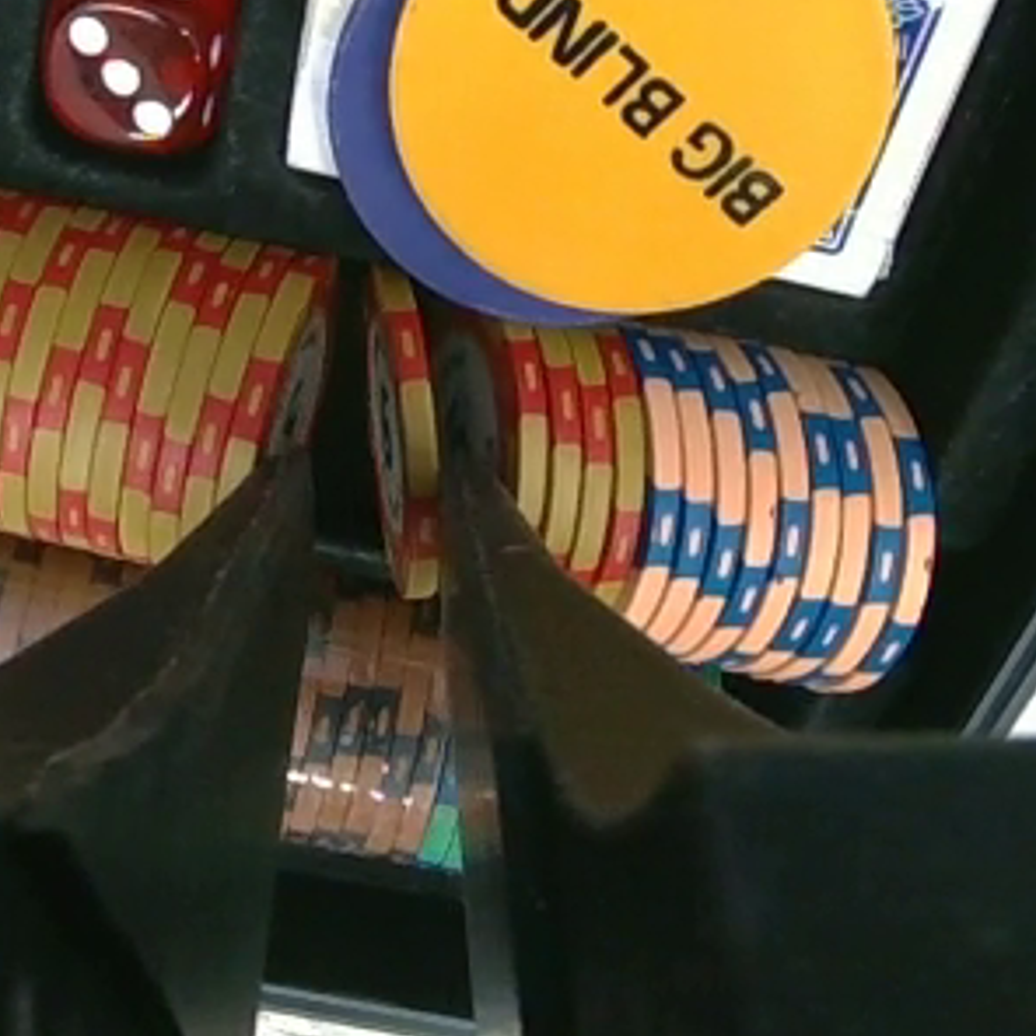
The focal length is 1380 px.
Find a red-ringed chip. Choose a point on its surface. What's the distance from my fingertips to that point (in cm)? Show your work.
Where the fingertips would meet: pixel (374, 498), depth: about 14.9 cm
Red-ringed chip: pixel (110, 341), depth: about 14.3 cm
Forward = object depth - fingertip depth = 14.3 - 14.9 = -0.6 cm
Right of the fingertips: about -2.7 cm
Down from the fingertips: about -1.7 cm
Total distance = sqrt(forward^2 + right^2 + down^2) = sqrt((-0.6)^2 + (-2.7)^2 + (-1.7)^2) = 3.2 cm
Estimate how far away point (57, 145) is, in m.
0.150
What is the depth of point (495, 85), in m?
0.131
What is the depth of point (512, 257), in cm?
14.0
